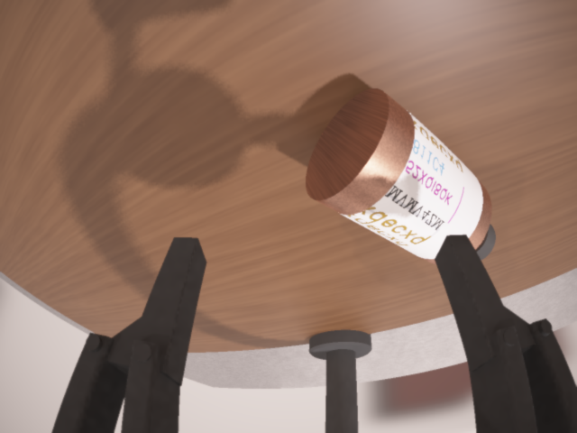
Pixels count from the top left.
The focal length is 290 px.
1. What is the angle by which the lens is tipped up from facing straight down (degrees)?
47
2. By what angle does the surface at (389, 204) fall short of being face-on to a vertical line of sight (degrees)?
3
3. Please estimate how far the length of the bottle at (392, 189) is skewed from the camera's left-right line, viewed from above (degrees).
33
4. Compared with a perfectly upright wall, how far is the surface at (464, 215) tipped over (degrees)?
54
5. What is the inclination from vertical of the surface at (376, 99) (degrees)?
0
